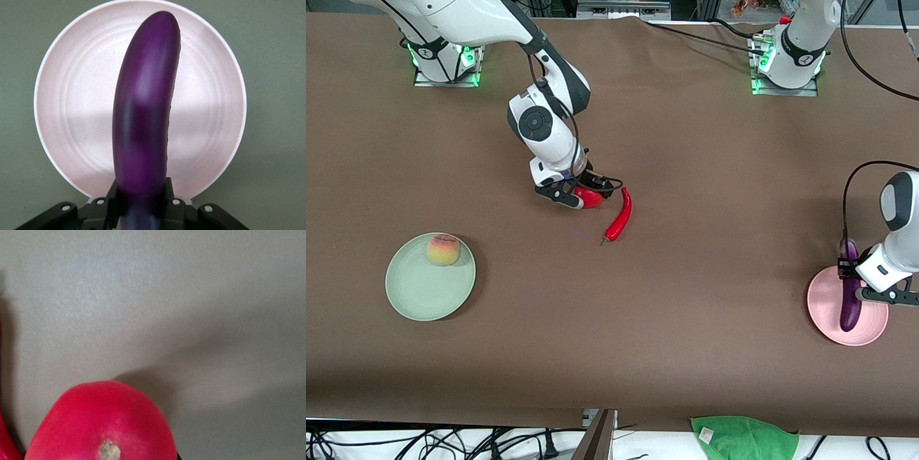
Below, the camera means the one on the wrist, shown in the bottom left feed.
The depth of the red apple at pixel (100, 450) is 9.3 centimetres.
